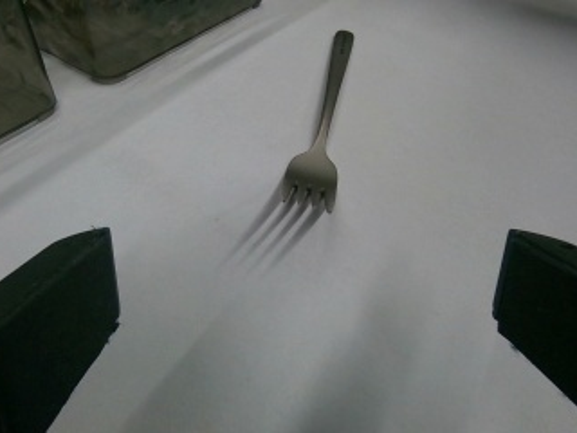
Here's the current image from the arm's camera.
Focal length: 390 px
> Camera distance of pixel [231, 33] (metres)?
Pixel [231, 33] lies at roughly 0.252 m from the camera.
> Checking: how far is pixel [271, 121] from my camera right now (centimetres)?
From the viewpoint of this photo, pixel [271, 121] is 20.1 cm away.
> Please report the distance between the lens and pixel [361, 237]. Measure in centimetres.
The depth of pixel [361, 237] is 16.3 cm.
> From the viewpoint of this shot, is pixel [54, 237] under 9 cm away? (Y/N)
N
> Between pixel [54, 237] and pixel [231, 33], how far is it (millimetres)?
A straight line from pixel [231, 33] to pixel [54, 237] would be 176 mm long.
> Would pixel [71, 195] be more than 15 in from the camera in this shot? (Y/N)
N
